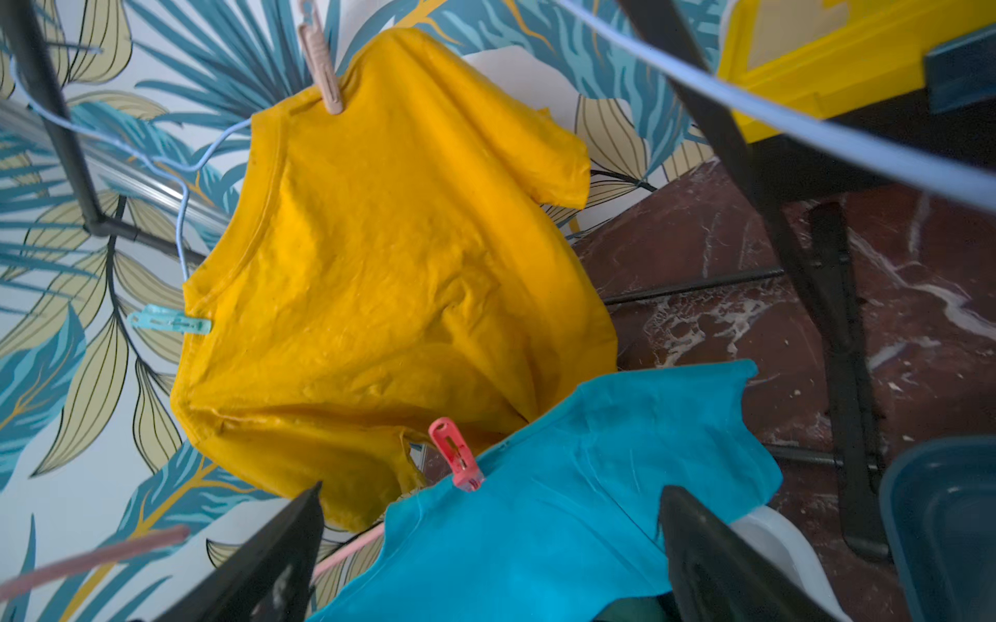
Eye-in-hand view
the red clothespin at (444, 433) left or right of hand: left
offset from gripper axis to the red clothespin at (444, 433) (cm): 3 to the left and 6 down
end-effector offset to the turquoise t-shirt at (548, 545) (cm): 4 to the right, 14 down and 7 forward
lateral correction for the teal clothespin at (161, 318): left
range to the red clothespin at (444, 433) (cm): 20
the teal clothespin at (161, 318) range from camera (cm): 30
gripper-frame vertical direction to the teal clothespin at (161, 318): down
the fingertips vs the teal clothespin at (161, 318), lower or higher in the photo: lower
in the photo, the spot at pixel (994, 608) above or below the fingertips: below
